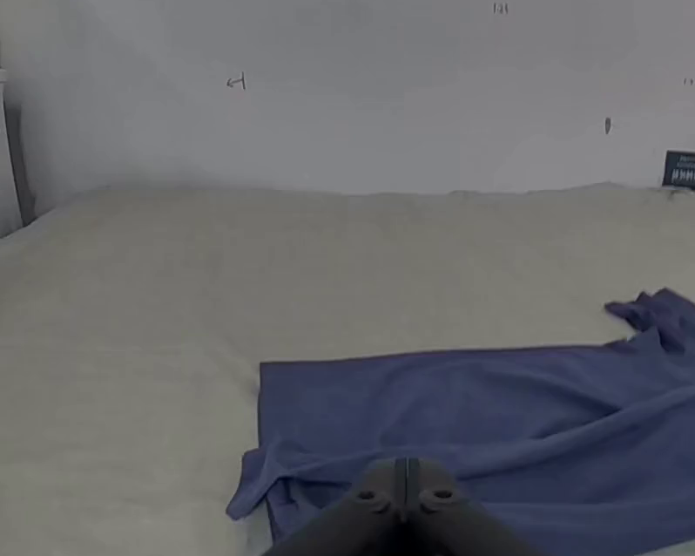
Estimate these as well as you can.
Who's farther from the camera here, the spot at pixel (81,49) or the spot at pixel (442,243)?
The spot at pixel (81,49)
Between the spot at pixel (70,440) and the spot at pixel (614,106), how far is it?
138.3 centimetres
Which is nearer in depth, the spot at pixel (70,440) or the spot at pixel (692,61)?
The spot at pixel (70,440)
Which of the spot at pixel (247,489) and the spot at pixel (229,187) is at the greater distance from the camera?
The spot at pixel (229,187)
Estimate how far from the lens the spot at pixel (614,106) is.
115.8 centimetres
